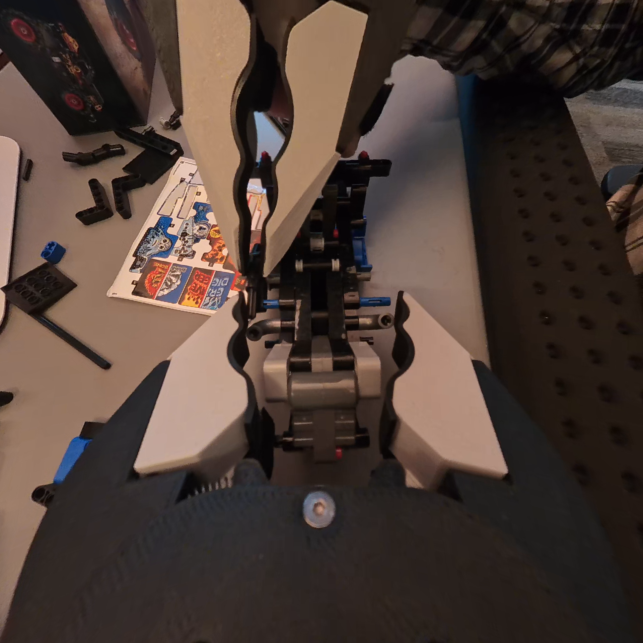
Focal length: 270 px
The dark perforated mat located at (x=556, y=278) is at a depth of 0.180 m.
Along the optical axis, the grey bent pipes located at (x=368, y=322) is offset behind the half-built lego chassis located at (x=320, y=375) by 0.041 m.
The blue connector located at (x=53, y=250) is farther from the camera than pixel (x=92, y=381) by 0.028 m.
